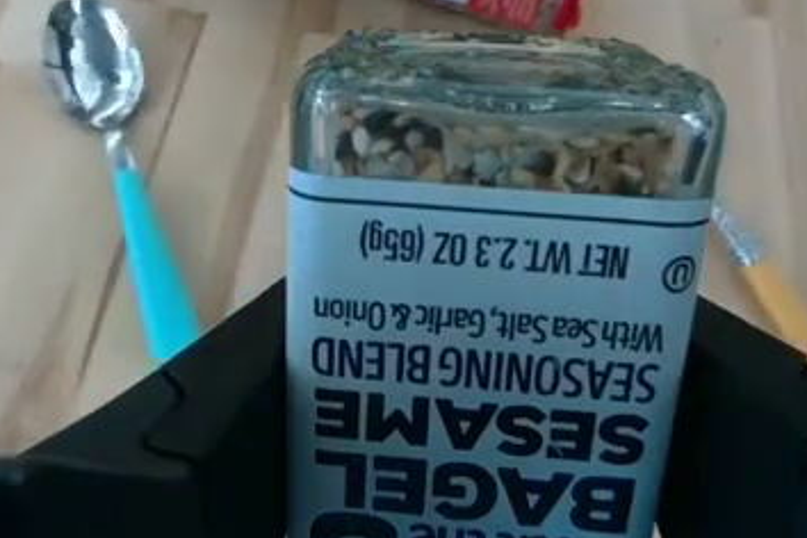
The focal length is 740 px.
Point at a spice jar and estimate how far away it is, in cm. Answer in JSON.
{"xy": [504, 156], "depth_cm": 6.7}
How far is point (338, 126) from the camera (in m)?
0.07
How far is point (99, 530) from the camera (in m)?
0.04
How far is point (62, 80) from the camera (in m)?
0.30
